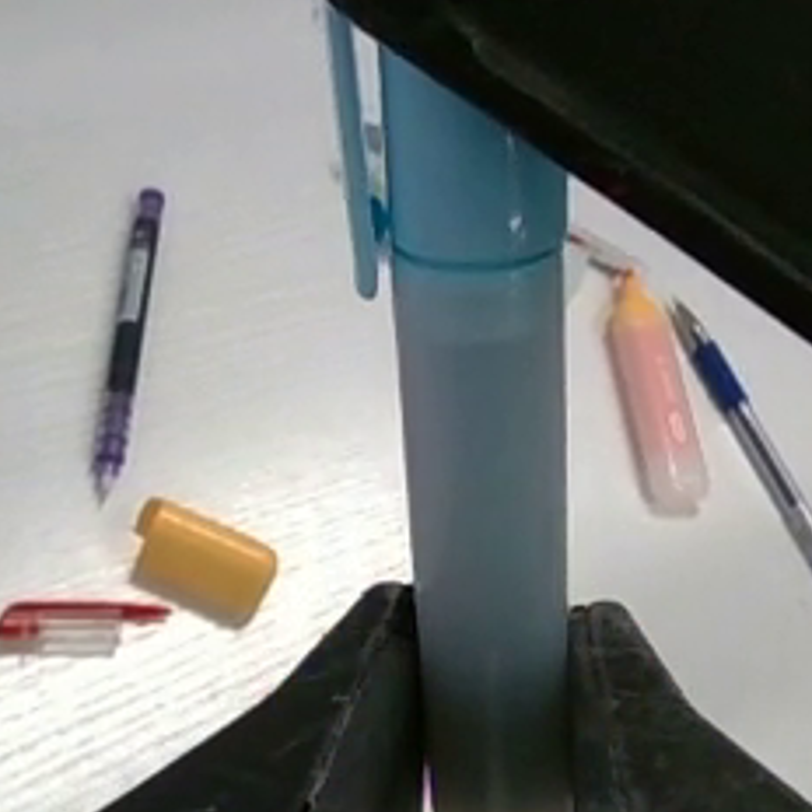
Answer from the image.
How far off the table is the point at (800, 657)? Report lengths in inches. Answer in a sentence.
It's 0.0 inches up.
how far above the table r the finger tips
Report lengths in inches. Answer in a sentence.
I'd estimate 10.5 inches.
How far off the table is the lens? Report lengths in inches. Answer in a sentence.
It's 15.6 inches up.
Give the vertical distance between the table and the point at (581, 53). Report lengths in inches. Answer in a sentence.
It's 13.3 inches up.
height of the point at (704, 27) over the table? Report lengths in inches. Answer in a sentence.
Its height is 13.5 inches.
